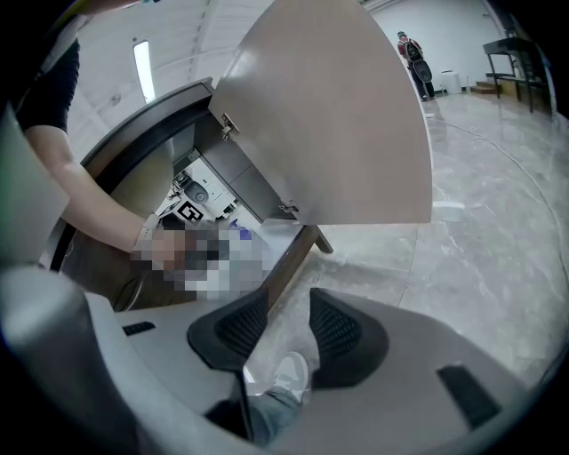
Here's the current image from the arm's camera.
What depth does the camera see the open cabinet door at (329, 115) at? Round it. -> 17 cm.
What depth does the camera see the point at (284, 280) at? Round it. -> 42 cm.
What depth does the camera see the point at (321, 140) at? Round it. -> 21 cm.
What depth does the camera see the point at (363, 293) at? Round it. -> 38 cm.
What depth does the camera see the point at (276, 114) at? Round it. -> 21 cm.
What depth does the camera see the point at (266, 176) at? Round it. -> 37 cm.
